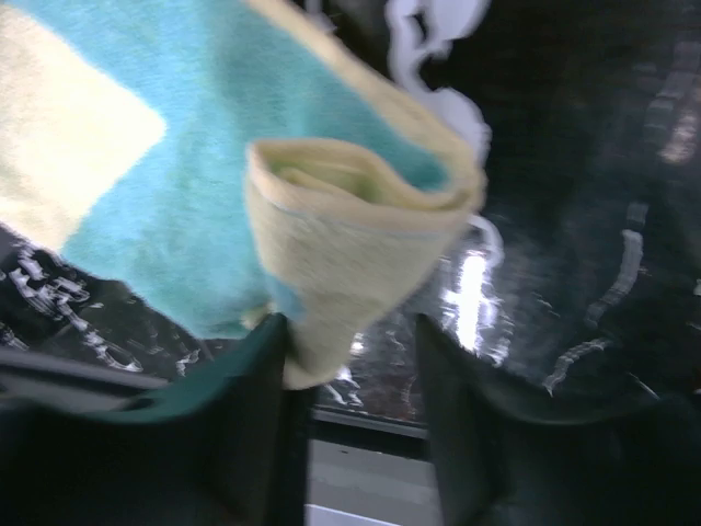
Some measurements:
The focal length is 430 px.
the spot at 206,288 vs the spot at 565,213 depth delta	37 mm
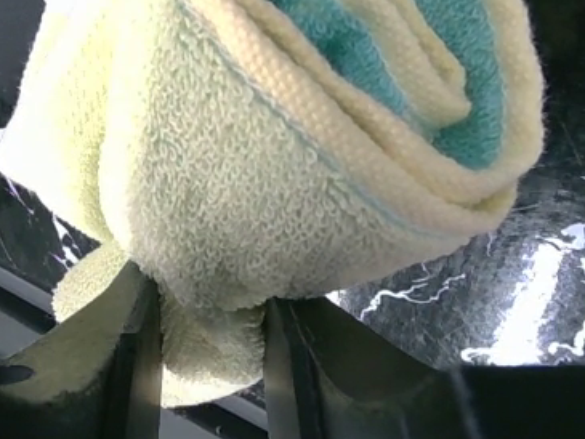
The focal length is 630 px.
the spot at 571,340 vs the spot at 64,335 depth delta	63 mm
